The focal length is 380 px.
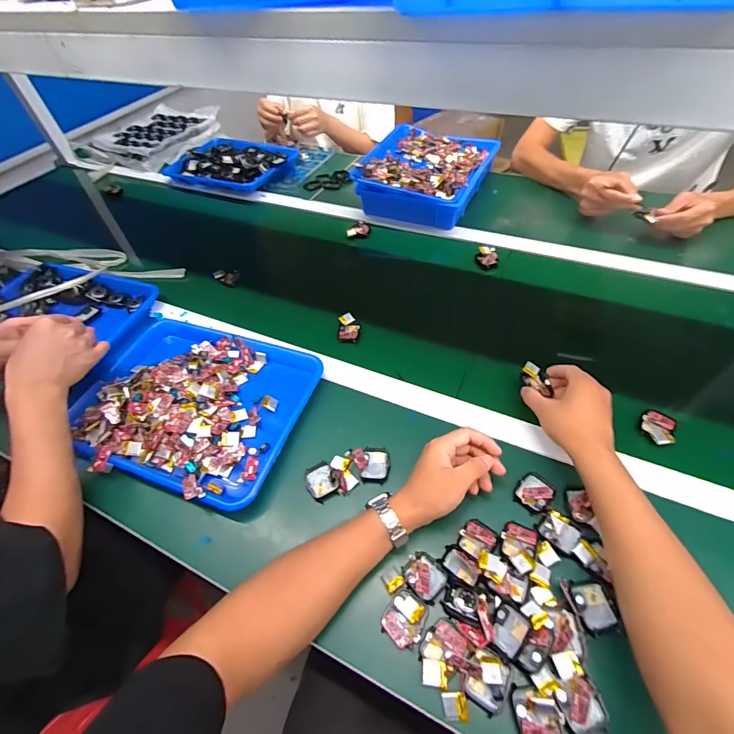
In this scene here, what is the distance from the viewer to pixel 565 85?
24.9 cm

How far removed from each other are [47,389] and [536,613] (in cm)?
59.5

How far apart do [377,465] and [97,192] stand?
4.271 ft

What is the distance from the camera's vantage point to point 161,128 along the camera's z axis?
1149 mm

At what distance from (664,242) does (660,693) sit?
0.781 m

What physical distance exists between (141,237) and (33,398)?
46.72 inches

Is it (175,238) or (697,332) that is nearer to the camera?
(697,332)

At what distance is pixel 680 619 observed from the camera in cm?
28.4

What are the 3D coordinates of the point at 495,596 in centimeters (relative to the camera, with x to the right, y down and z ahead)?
(13.2, 23.6, 38.5)

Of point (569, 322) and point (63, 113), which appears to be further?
point (63, 113)

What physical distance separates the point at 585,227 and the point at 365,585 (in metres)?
0.831

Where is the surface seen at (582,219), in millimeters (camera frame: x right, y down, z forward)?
(468, -320, 813)

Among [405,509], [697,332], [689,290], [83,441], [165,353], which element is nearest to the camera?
[405,509]

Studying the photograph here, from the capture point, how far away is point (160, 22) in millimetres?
327

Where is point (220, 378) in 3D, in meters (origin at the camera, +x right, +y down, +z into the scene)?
(-0.222, 0.017, 0.569)

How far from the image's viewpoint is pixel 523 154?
903mm

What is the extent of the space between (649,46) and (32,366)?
64.3cm

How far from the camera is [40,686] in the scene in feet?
1.480

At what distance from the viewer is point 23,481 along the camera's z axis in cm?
41.8

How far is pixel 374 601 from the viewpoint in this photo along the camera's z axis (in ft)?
1.303

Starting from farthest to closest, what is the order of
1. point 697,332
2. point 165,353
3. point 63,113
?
point 63,113, point 697,332, point 165,353

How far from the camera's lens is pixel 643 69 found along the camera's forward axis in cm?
23.0

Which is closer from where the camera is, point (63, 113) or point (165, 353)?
point (165, 353)
